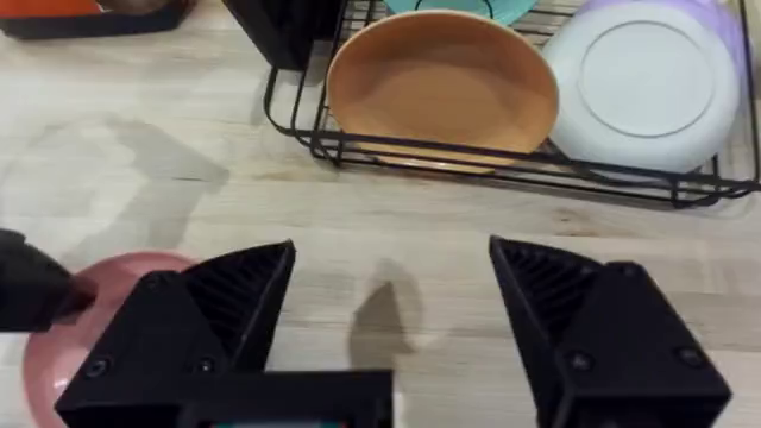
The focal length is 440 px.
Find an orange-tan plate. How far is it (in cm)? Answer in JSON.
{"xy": [440, 77], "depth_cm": 33.6}
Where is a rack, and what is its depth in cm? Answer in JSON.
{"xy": [709, 178], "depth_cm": 30.9}
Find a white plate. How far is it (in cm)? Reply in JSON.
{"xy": [643, 67], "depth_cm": 37.9}
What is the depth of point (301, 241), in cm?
41.0
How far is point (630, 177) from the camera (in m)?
0.382
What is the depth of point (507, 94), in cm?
33.7
